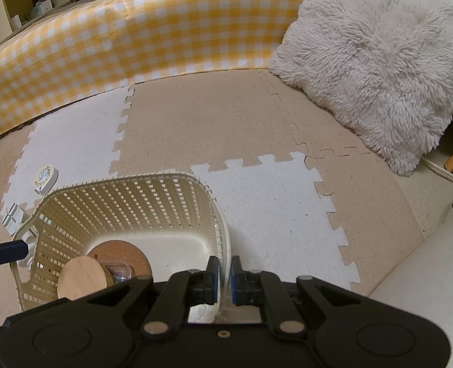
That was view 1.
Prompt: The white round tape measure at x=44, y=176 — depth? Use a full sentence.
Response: From the look of it, the white round tape measure at x=44, y=176 is 306 mm from the camera.

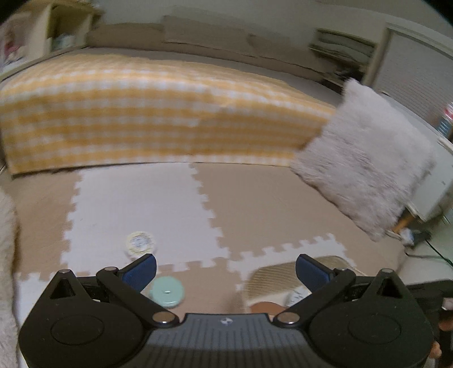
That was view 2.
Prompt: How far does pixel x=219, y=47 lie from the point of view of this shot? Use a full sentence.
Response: Measured from the camera, pixel x=219, y=47 is 1167 mm away.

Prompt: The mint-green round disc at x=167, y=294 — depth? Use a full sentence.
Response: From where the picture was taken, the mint-green round disc at x=167, y=294 is about 271 mm away.

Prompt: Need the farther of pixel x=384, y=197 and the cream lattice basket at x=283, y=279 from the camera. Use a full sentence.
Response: Of pixel x=384, y=197 and the cream lattice basket at x=283, y=279, the one with the larger depth is pixel x=384, y=197.

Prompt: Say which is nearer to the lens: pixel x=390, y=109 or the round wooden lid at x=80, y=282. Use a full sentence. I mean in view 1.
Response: In the depth comparison of pixel x=390, y=109 and the round wooden lid at x=80, y=282, the closer one is the round wooden lid at x=80, y=282.

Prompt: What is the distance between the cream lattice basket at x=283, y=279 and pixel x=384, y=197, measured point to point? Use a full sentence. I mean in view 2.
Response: The segment joining the cream lattice basket at x=283, y=279 and pixel x=384, y=197 has a length of 389 mm.

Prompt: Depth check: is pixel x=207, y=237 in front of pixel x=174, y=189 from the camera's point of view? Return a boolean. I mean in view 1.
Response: False

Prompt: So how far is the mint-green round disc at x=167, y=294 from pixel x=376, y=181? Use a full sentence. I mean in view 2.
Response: The vector from the mint-green round disc at x=167, y=294 to pixel x=376, y=181 has a length of 541 mm.

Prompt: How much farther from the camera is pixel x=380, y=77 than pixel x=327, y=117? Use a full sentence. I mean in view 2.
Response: Pixel x=380, y=77 sits deeper in the scene than pixel x=327, y=117, by 533 mm.

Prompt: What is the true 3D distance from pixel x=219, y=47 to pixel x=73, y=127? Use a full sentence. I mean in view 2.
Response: In the real scene, pixel x=219, y=47 and pixel x=73, y=127 are separated by 1280 mm, point to point.

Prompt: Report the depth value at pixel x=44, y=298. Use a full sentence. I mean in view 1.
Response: Pixel x=44, y=298 appears at a camera distance of 158 mm.

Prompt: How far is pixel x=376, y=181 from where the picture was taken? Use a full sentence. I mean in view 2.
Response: Measured from the camera, pixel x=376, y=181 is 448 mm away.

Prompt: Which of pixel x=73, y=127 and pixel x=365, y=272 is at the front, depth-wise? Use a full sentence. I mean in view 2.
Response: Of the two, pixel x=73, y=127 and pixel x=365, y=272, the one nearest the camera is pixel x=73, y=127.

